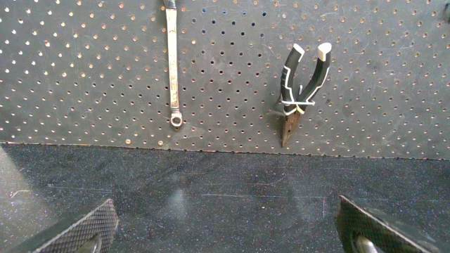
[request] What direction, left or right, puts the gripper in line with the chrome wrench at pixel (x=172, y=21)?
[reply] Left.
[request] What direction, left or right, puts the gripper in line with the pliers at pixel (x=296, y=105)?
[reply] Right.
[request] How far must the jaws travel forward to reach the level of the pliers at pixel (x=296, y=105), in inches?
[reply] 9.1 in.
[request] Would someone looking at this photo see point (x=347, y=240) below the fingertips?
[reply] Yes.
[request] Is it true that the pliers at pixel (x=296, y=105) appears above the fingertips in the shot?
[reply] Yes.
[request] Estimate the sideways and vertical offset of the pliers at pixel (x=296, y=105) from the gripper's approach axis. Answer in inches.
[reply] Right: 3.6 in; down: 1.6 in.
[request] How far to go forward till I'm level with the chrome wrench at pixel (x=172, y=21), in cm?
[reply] 24.9 cm.
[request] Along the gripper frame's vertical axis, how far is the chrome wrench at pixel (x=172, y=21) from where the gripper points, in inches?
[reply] Up: 2.6 in.
